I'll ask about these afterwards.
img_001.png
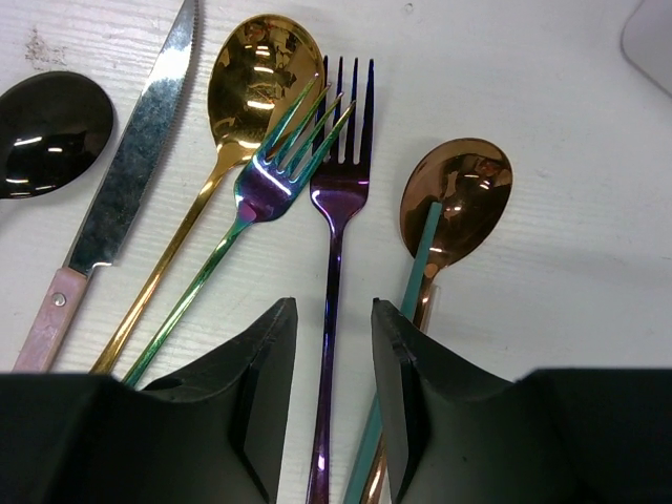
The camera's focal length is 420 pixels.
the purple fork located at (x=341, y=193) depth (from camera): 6.5 inches
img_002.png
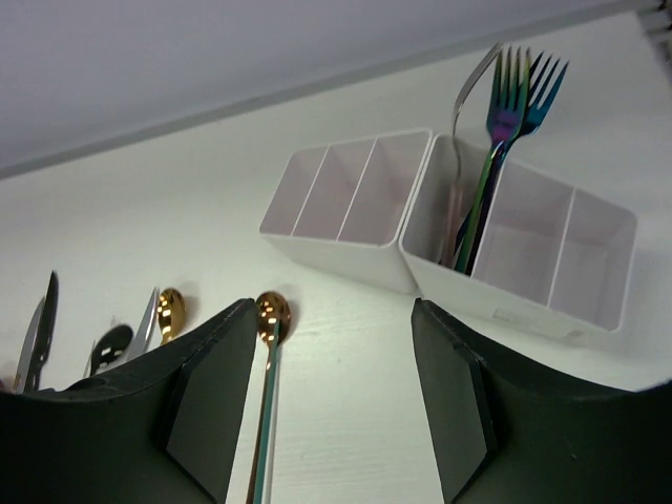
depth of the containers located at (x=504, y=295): 10.7 inches
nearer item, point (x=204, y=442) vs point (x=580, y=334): Point (x=204, y=442)
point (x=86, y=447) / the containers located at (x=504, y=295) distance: 10.3 inches
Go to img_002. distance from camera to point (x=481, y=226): 11.7 inches
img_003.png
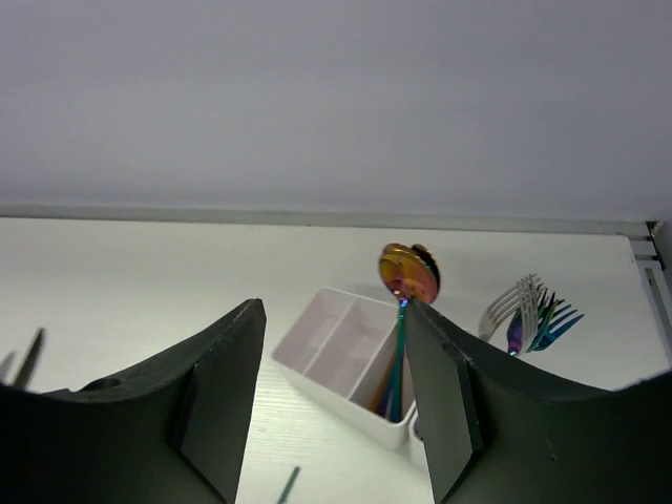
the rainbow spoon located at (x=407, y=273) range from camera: 12.7 inches
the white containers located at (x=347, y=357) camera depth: 17.6 inches
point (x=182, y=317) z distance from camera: 20.2 inches
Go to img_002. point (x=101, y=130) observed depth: 23.6 inches
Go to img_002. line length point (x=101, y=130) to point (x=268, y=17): 12.4 inches
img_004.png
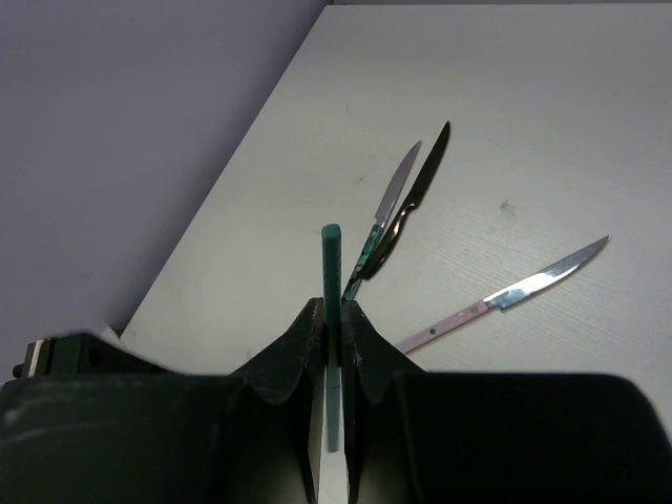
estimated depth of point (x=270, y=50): 29.1 inches
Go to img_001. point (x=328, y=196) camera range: 6.5 inches
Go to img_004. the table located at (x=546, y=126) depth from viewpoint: 16.9 inches
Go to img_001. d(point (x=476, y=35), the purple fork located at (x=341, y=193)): 3.1 inches
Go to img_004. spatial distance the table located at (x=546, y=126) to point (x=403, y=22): 11.8 inches
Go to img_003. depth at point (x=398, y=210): 22.5 inches
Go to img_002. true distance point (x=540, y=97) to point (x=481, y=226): 3.6 inches
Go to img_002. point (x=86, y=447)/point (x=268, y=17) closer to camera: Point (x=86, y=447)
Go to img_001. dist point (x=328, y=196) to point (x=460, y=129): 2.3 inches
